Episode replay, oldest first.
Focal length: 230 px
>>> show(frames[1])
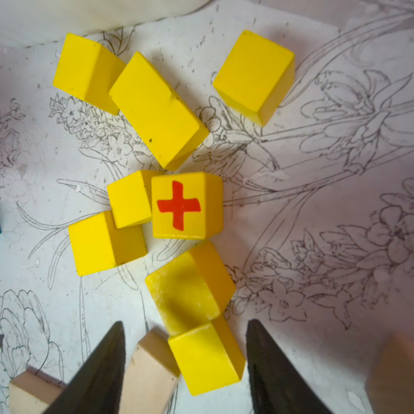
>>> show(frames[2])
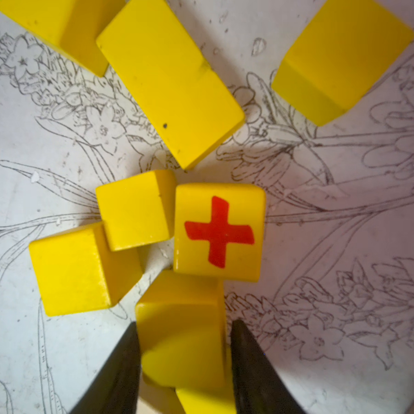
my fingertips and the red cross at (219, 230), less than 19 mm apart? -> No
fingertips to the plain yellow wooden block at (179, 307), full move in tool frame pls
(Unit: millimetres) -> 3 mm to the left, 21 mm up and 5 mm back
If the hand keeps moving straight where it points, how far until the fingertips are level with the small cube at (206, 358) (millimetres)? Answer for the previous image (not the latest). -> Approx. 12 mm
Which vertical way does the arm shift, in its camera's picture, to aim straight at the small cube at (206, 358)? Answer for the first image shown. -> Down
